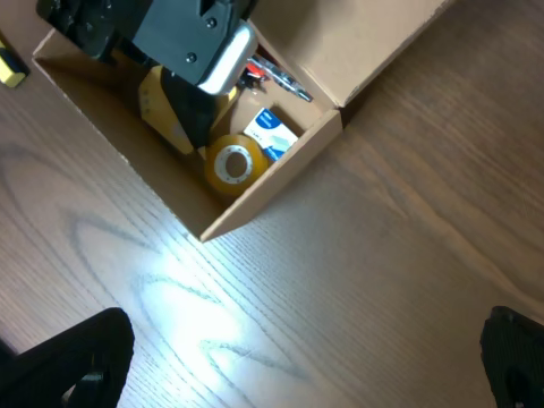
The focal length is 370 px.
Tell me the distance from the camera to pixel (x=464, y=384). In centimetres, please. about 32.4 centimetres
What's the camera's distance to pixel (x=50, y=244)? In centimetres, please. about 41.1 centimetres
How far away from the viewer does pixel (x=346, y=42) sit? In centimetres, please. about 22.9 centimetres
Distance from camera to pixel (x=65, y=340): does it exceed 10 centimetres? no
How far is pixel (x=460, y=229) from me, looking through this camera? In centimetres, please. about 31.7 centimetres
